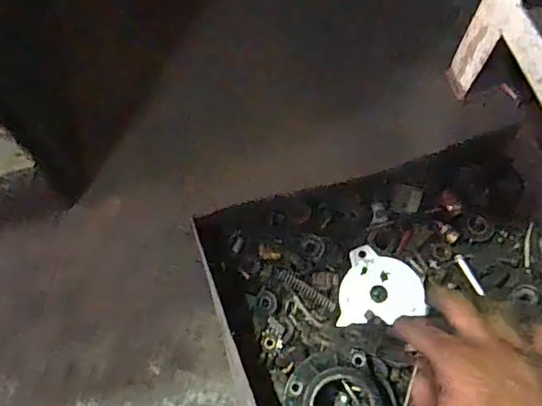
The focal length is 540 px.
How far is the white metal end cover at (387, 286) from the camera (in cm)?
46.9
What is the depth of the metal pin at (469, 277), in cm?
47.4
